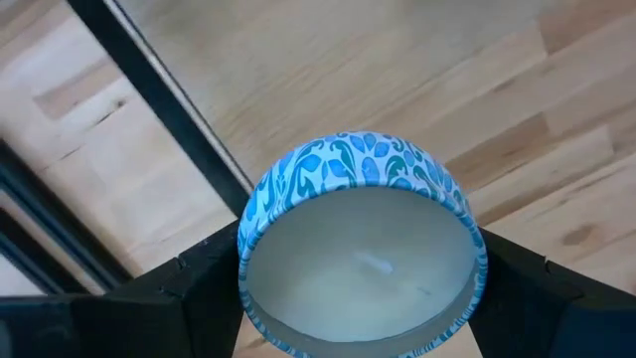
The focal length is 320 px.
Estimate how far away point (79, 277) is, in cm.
33.5
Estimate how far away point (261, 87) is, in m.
0.289
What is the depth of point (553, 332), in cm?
6.1
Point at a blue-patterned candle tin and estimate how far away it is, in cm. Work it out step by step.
Position in the image: (350, 160)
Endpoints: (237, 243), (484, 245)
Size in the image = sqrt((484 - 237)^2 + (245 - 243)^2) = 247 px
Physical size ≈ 6.0 cm
Depth = focal length * physical size / size in the image = 320 * 6.0 / 247 = 7.8 cm
